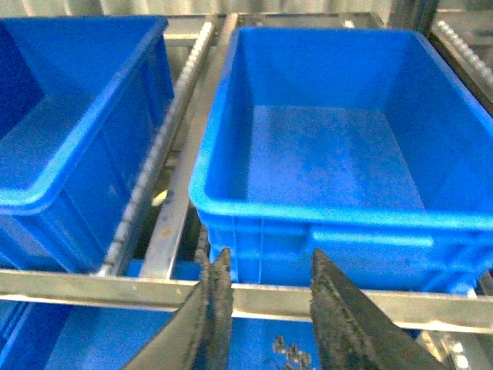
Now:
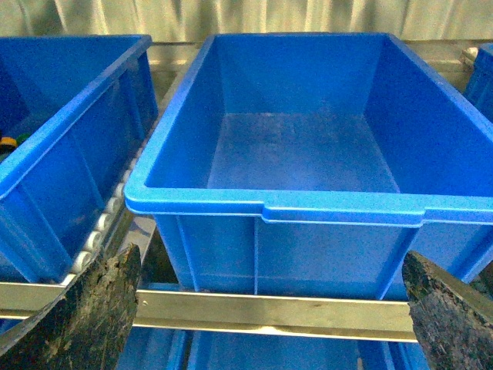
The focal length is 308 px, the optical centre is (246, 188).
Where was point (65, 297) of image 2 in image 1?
on the gripper
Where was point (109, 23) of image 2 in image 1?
out of view
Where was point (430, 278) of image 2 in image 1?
on the gripper
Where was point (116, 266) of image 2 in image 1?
on the gripper
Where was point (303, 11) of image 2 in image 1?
out of view
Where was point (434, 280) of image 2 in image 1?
on the gripper
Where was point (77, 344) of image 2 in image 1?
on the gripper
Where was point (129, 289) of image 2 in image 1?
on the gripper
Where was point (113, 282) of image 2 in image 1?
on the gripper
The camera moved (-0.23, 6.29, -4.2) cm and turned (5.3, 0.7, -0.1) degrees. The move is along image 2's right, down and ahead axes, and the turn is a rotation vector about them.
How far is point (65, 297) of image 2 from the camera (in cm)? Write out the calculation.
Same point in image 1: it moves with the camera, so can't triangulate
Depth ≈ 7.4 cm
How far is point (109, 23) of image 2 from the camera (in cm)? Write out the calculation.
Same point in image 1: out of view, so can't triangulate
Depth ≈ 121.4 cm
